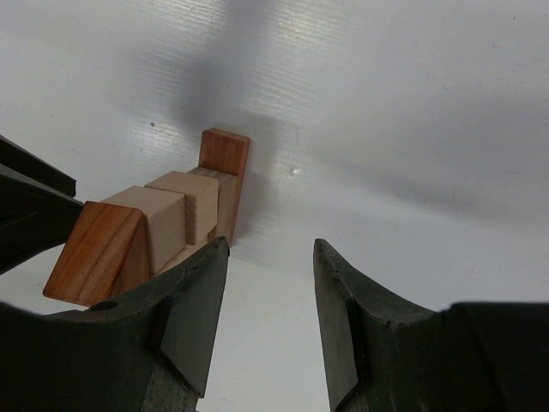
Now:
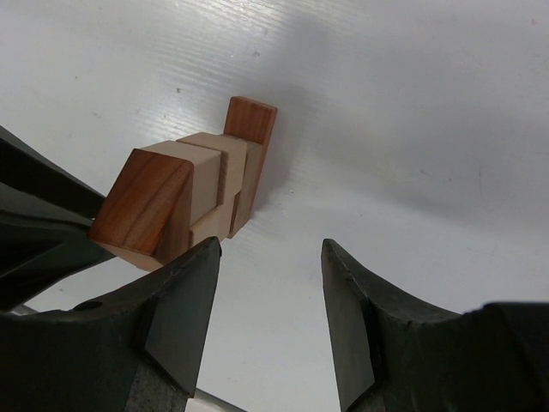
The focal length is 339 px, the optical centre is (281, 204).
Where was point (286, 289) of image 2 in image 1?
[274, 312]
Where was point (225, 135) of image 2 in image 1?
[198, 169]
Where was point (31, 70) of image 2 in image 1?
[6, 110]
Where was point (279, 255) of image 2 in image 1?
[264, 279]
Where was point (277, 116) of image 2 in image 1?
[251, 146]
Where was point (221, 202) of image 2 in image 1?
[193, 243]
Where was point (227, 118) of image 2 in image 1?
[201, 151]
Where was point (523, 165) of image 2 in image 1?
[497, 184]
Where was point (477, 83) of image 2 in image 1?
[446, 107]
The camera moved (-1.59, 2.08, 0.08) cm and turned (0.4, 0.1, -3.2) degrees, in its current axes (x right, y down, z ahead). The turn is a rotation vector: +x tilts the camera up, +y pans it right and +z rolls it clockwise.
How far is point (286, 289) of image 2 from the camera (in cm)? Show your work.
Same point in image 1: (274, 312)
Lens distortion: small
With the camera's turn undone = (274, 312) rotated by (-0.4, -0.1, 3.2) degrees = (267, 314)
Shift in y = 314 - 289 = 25 px
Pixels from centre = 314 - 204 = 110 px
Depth = (focal length · move down - pixels from centre · move ahead) / shift = (339 · 2.08 - 110 · 0.08) / 25 = (705.12 - 8.8) / 25 = 696.32 / 25 = 27.9 cm
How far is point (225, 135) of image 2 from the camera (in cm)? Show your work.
Same point in image 1: (198, 169)
Lens distortion: small
With the camera's turn undone = (198, 169) rotated by (-0.4, -0.1, 3.2) degrees = (199, 167)
Shift in y = 167 - 135 = 32 px
Pixels from centre = 167 - 204 = -37 px
Depth = (focal length · move down - pixels from centre · move ahead) / shift = (339 · 2.08 - (-37) · 0.08) / 32 = (705.12 - (-2.96)) / 32 = 708.08 / 32 = 22.1 cm
